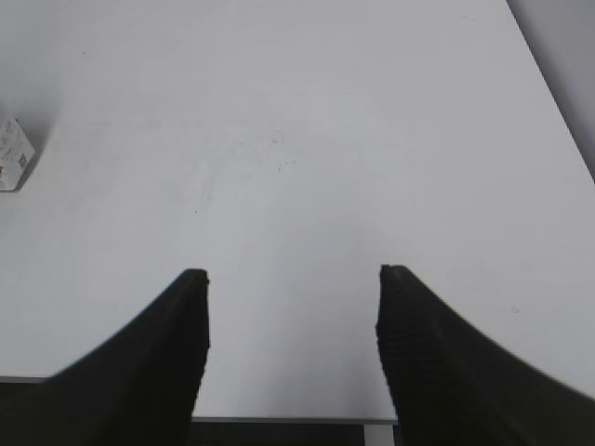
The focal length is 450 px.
hey which is further back, pixel (203, 206) or pixel (389, 342)

pixel (203, 206)

is pixel (514, 266) closer than 200 mm to the camera

No

What's the camera's distance to pixel (345, 113) in millimetres? Just the number.

496

Kindly provide the distance between pixel (514, 266) and pixel (131, 163). Report lengths in millimetres. Just the number.

361

depth of pixel (574, 158)
Report lengths in millimetres. Just the number.

464

what depth is pixel (131, 163) at
Report lengths in millimetres. Just the number.

445

